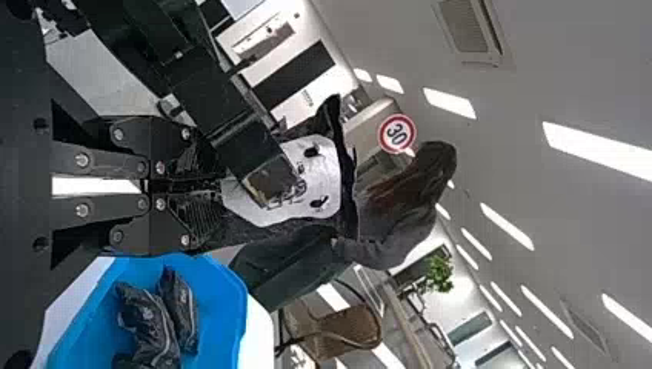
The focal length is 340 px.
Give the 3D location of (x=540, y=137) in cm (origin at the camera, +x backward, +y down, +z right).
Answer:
(-317.5, -43.6, 200.5)

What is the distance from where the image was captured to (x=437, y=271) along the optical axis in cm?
891.8

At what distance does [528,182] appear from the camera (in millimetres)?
3927

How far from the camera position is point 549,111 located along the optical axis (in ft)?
9.237

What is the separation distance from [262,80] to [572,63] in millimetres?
7844

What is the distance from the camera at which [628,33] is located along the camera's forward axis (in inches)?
71.64

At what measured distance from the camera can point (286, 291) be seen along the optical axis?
1535mm

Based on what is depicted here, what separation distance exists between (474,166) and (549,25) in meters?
3.098

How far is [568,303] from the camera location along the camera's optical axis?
4989 mm

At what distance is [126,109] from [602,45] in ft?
10.927

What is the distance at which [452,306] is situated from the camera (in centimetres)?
892.9

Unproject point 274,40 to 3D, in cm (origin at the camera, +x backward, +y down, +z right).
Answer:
(-872.4, -373.6, -148.7)

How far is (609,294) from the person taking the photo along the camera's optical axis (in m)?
3.771

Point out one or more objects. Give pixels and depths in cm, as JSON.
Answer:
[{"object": "packet", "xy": [149, 319], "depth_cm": 42.8}]

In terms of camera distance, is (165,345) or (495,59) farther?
(495,59)

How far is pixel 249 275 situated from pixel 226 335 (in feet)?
3.525

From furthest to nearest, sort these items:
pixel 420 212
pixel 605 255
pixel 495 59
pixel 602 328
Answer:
pixel 602 328 > pixel 605 255 > pixel 495 59 > pixel 420 212

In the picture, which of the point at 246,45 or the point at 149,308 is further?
the point at 246,45
